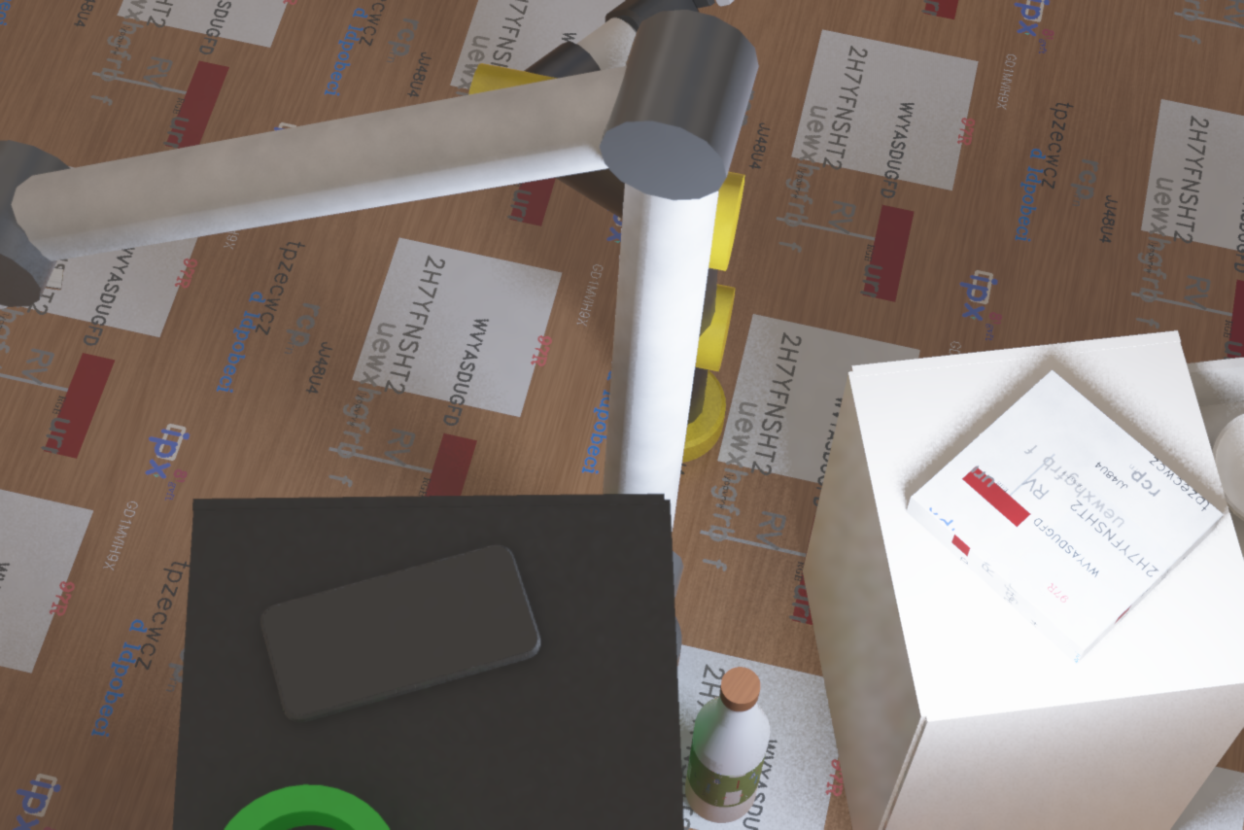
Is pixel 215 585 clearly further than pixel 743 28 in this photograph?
No

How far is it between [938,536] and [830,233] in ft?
2.01

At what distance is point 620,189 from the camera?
1.77 metres

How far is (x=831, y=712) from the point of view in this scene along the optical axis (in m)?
2.03

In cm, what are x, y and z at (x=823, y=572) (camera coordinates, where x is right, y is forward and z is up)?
(16.9, 199.1, -13.2)

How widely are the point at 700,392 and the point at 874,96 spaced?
432mm

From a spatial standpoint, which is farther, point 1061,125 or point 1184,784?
point 1061,125

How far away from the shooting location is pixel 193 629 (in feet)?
4.56

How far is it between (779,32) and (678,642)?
686mm

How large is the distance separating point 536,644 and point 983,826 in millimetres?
635

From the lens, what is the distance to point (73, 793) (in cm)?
198.1

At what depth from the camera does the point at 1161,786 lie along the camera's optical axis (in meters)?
1.86

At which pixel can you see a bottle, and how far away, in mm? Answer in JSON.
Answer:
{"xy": [728, 749], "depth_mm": 1852}

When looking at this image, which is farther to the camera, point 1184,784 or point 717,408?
point 717,408

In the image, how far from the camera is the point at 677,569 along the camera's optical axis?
195.2 centimetres

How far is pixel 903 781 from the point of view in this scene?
69.50 inches

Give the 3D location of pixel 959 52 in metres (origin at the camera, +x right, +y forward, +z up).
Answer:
(0.337, 2.375, 0.361)

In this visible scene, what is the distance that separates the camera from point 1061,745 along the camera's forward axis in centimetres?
174.0
